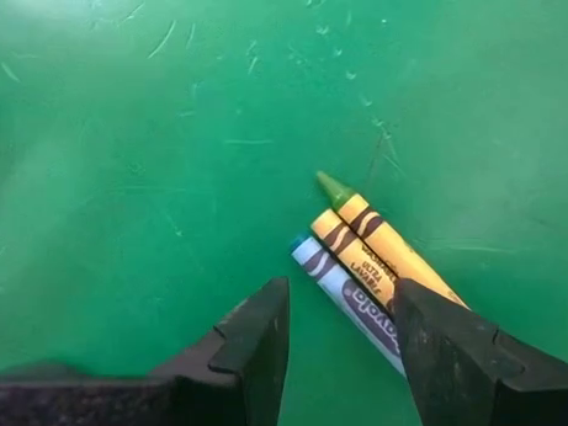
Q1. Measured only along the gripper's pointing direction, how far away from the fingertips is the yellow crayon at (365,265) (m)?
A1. 0.008m along the approach axis.

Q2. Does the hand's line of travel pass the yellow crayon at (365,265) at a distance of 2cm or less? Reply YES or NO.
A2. YES

